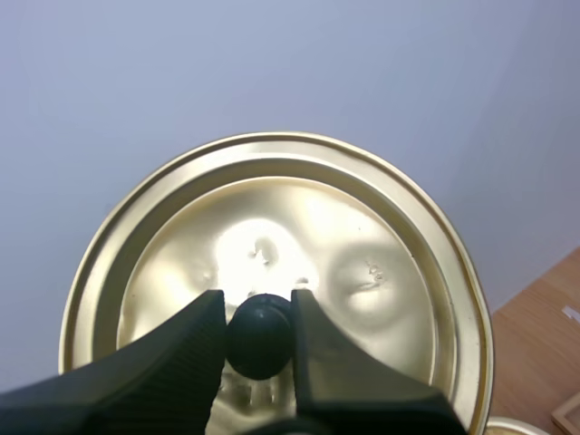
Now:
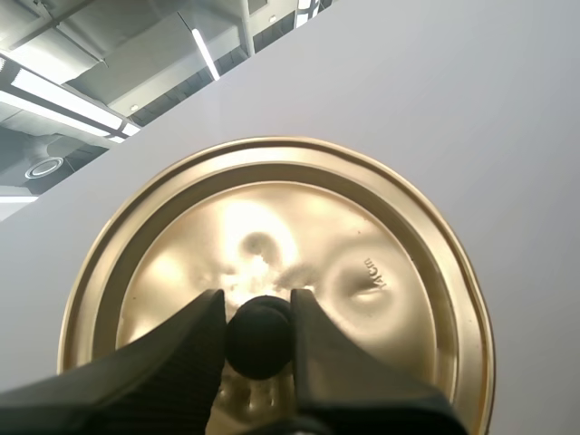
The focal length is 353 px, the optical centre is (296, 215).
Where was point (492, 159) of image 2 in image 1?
out of view
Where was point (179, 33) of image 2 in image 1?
out of view
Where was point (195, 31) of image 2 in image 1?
out of view
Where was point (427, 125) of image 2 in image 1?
out of view
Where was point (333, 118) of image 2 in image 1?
out of view
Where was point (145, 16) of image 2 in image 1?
out of view
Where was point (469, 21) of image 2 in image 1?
out of view
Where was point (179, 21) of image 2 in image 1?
out of view
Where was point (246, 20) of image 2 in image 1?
out of view
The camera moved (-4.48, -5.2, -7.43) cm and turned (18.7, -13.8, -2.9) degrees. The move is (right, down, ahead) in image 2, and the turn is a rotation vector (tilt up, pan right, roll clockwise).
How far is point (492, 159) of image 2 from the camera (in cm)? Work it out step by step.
In image 1: out of view, so can't triangulate
Estimated depth ~ 34.3 cm
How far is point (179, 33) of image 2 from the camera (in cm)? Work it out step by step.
In image 1: out of view, so can't triangulate
Estimated depth ~ 153.1 cm
